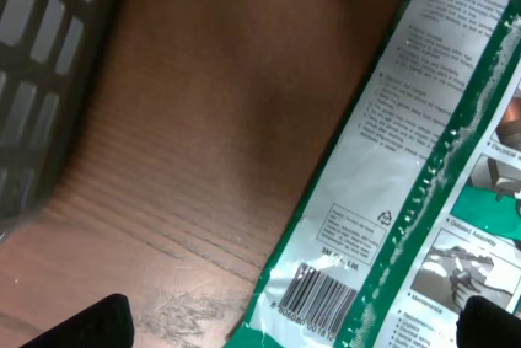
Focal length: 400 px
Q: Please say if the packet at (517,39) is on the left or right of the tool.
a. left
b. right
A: b
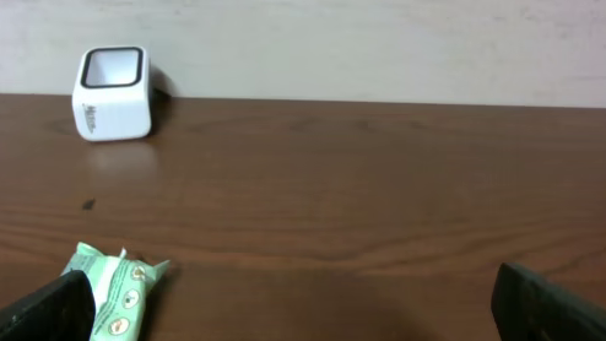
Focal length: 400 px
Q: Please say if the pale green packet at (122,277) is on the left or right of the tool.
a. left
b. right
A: a
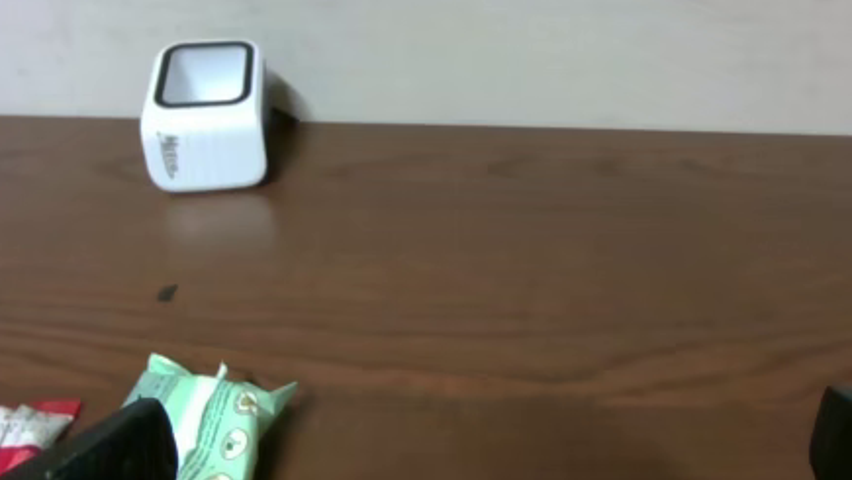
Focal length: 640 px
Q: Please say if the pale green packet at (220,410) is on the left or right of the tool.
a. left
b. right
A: a
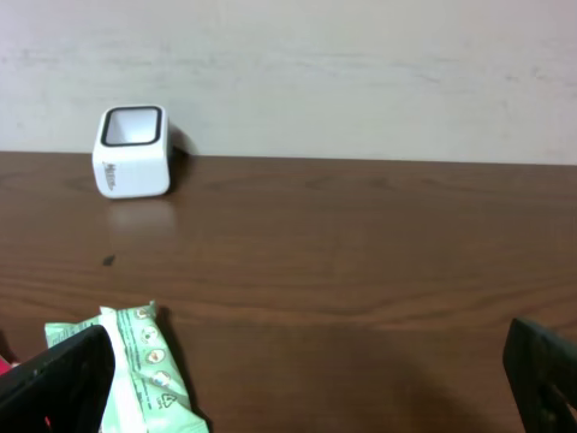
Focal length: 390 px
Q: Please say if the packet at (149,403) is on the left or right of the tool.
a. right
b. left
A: b
